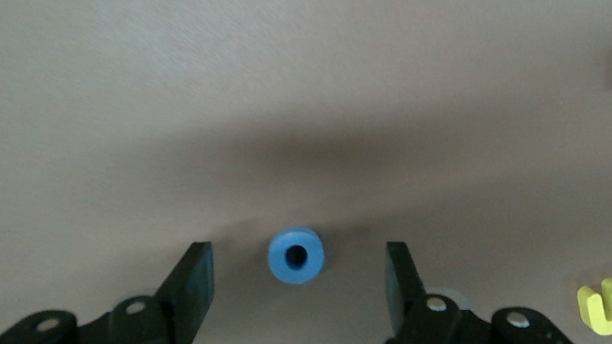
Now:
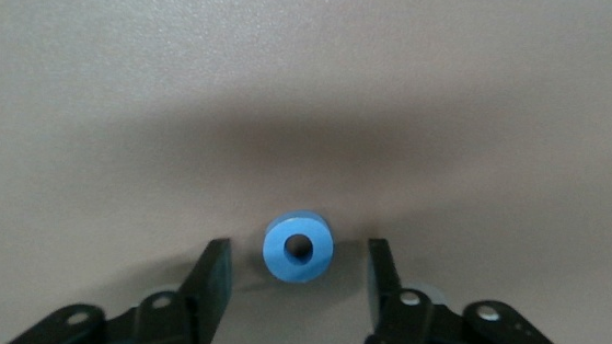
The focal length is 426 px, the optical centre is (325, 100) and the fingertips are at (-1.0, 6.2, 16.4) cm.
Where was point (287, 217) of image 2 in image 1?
[287, 231]
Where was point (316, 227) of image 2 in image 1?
[311, 239]
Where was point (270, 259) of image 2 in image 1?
[273, 264]
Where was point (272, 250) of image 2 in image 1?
[274, 257]
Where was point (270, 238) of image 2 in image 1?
[273, 247]
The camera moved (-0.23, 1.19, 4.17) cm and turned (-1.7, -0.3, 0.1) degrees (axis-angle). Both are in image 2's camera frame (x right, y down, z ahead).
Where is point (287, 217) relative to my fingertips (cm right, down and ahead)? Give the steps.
Same point in image 1: (287, 231)
Lens distortion: small
Without the rotation = (287, 231) rotated by (1.7, 0.3, -0.1) degrees = (290, 217)
Parallax in x = 290 − 287 = 3 px, too small to triangulate
Estimated depth ≈ 15.4 cm
Right of the camera = (x − centre x) × depth / focal length = (287 − 325) × 15.4 / 426 = -1.4 cm
Down from the camera = (y − centre y) × depth / focal length = (217 − 100) × 15.4 / 426 = 4.2 cm
Offset = (right, down, depth) − fingertips = (-1.4, 4.2, 15.4) − (-1.0, 6.2, 16.4) = (-0.4, -2.0, -1.0) cm
Between the fingers? no
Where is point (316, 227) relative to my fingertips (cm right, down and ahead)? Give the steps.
Same point in image 1: (311, 239)
Lens distortion: small
Without the rotation = (311, 239) rotated by (1.7, 0.3, -0.1) degrees = (314, 225)
Parallax in x = 314 − 316 = -2 px, too small to triangulate
Estimated depth ≈ 15.2 cm
Right of the camera = (x − centre x) × depth / focal length = (316 − 325) × 15.2 / 426 = -0.3 cm
Down from the camera = (y − centre y) × depth / focal length = (227 − 100) × 15.2 / 426 = 4.5 cm
Offset = (right, down, depth) − fingertips = (-0.3, 4.5, 15.2) − (-1.0, 6.2, 16.4) = (0.7, -1.7, -1.2) cm
Between the fingers? maybe
